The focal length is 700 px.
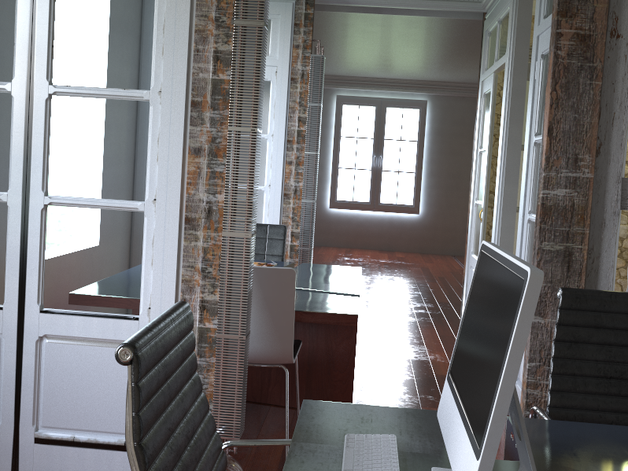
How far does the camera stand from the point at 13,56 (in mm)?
2725

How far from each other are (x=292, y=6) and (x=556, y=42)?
3578mm

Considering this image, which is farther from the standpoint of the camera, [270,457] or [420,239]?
[420,239]

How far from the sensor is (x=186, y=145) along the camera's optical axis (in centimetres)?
269

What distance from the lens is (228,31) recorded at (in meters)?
2.61

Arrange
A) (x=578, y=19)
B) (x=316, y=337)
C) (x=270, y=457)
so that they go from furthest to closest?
(x=316, y=337)
(x=270, y=457)
(x=578, y=19)

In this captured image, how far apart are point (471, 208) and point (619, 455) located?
4.42 meters

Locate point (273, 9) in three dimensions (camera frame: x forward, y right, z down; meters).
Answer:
(5.66, -0.33, -1.86)

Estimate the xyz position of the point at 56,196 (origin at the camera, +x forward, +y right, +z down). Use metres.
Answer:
(2.76, -1.01, -0.15)

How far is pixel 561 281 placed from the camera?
8.22 ft

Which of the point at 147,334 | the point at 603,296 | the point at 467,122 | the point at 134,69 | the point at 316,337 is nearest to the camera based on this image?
the point at 147,334

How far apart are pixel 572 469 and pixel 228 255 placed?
4.93 ft

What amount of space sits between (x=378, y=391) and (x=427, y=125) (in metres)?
8.39

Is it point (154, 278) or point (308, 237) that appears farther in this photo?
point (308, 237)

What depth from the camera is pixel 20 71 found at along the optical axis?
2.71 metres

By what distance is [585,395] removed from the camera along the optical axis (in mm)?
2179

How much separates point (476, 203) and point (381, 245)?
21.7 ft

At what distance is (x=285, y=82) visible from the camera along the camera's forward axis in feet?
18.7

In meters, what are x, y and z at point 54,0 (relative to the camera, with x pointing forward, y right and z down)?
(2.69, -1.01, -0.91)

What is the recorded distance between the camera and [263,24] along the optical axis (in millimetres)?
2573

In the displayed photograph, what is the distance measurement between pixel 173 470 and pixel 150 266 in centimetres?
145

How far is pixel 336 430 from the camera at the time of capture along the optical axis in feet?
5.51

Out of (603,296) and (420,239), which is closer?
(603,296)
